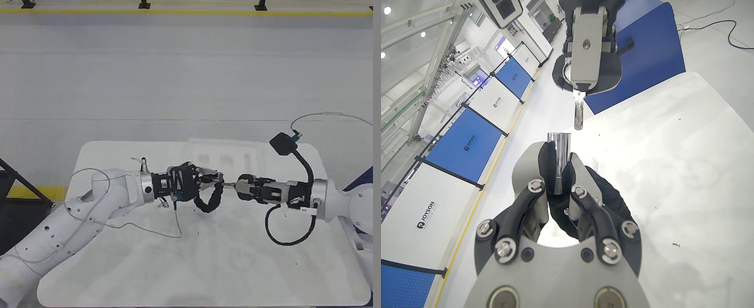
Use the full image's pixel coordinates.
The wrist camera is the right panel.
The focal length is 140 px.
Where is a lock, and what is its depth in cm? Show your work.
Location: (559, 142)
Endpoints: (559, 132), (559, 192)
Size in the image = 192 - 132 = 60 px
Actual size ~ 4.8 cm
Distance = focal length * actual size / size in the image = 140 * 4.8 / 60 = 11.2 cm
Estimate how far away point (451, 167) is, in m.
2.572
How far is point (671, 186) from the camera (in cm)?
31.1
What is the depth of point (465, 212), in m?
2.684
